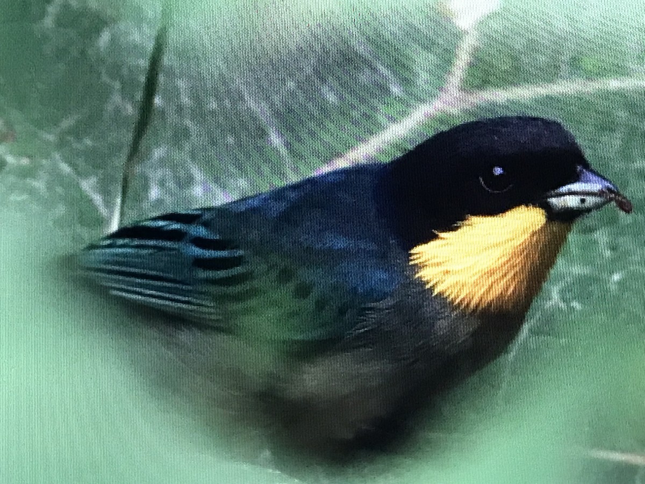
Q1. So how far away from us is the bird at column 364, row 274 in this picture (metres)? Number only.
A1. 0.148

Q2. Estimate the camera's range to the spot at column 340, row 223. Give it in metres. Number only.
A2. 0.153

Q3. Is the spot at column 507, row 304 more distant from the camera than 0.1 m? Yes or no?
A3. yes

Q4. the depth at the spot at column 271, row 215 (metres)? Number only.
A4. 0.153

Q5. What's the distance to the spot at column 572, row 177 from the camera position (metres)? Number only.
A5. 0.148

